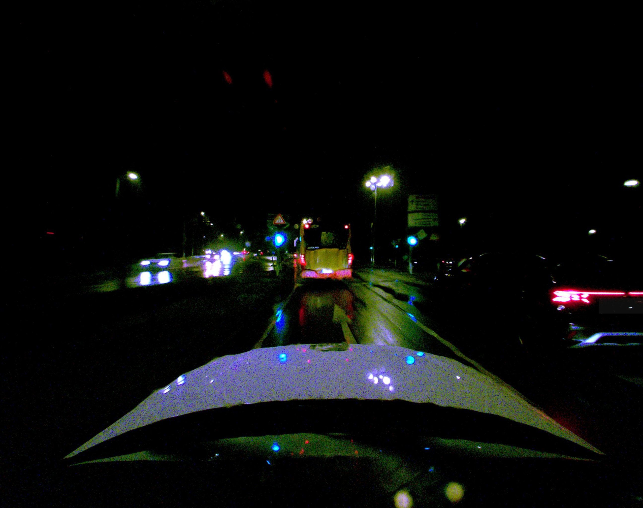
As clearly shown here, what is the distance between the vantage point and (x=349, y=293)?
1128 centimetres

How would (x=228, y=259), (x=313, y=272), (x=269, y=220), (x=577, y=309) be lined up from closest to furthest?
(x=577, y=309)
(x=228, y=259)
(x=313, y=272)
(x=269, y=220)

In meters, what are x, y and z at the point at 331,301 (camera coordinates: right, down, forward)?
(0.23, 2.22, 11.12)

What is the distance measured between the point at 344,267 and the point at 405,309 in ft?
16.8

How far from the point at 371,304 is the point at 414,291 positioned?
120 inches

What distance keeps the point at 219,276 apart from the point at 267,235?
194 inches

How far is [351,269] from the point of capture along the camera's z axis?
11.3 m

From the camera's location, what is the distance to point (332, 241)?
11221 mm

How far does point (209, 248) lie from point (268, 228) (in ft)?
33.7

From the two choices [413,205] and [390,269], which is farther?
[390,269]

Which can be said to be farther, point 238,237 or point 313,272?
point 313,272

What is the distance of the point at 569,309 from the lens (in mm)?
3154

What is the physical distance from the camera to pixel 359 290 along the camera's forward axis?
9847 mm

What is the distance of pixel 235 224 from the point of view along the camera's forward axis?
3340cm

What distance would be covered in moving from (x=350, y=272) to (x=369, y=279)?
9.44 ft

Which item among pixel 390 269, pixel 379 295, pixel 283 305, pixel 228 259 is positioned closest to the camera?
pixel 228 259

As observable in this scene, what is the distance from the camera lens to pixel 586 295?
120 inches

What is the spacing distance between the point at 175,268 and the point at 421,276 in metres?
21.1

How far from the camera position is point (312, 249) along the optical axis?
438 inches

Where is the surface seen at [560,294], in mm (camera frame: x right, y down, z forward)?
(3178, 561, 3262)

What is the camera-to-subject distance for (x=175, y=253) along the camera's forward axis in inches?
903

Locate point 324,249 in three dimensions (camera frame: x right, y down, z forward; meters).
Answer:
(-0.07, -0.15, 11.14)
